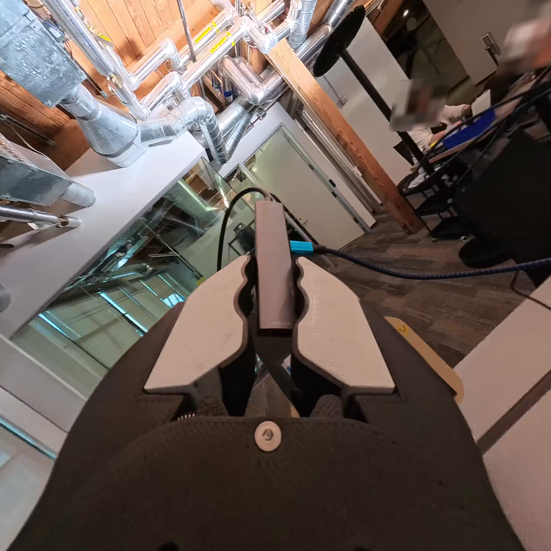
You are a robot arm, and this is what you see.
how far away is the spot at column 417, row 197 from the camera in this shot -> 3807 mm
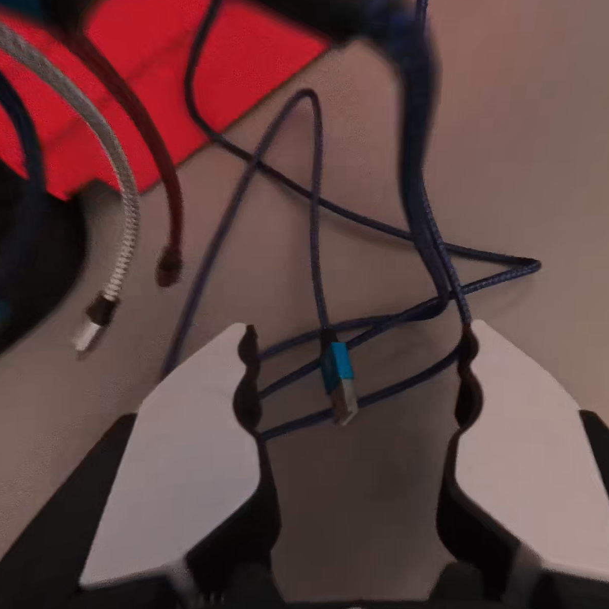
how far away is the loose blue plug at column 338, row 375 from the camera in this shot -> 145 mm
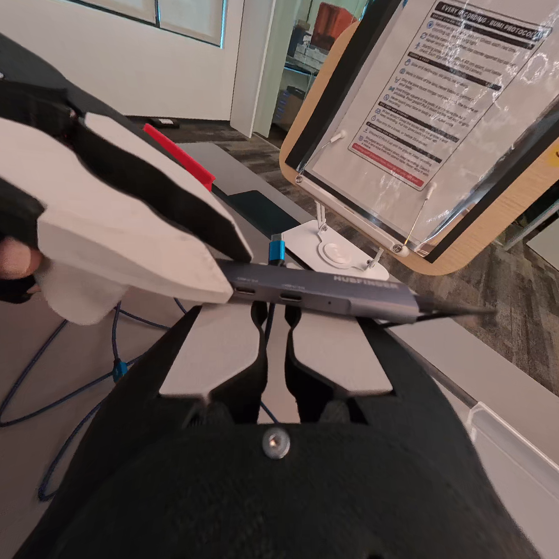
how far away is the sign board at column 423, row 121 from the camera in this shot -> 305 mm
